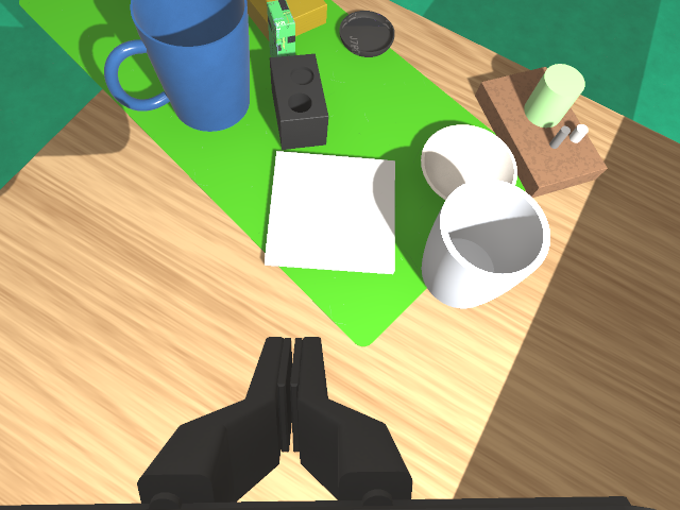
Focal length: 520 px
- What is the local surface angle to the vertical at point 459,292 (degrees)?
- 4 degrees
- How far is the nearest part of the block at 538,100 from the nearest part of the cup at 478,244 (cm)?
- 6.8 cm
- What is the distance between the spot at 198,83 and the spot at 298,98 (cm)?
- 8.8 cm
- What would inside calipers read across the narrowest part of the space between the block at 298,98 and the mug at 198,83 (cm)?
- 1.8 cm
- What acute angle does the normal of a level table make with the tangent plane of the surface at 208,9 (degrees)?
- 3 degrees
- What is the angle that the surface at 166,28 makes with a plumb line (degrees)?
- 4 degrees
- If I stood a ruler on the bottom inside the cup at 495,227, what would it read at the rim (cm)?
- 8.2 cm
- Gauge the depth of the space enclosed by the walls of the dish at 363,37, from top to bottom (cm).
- 0.7 cm
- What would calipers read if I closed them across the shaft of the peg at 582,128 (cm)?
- 1.1 cm
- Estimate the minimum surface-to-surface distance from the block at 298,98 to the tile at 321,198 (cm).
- 0.7 cm
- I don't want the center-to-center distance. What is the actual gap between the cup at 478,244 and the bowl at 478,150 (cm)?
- 1.7 cm
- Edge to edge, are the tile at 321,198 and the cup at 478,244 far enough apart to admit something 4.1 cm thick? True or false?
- false
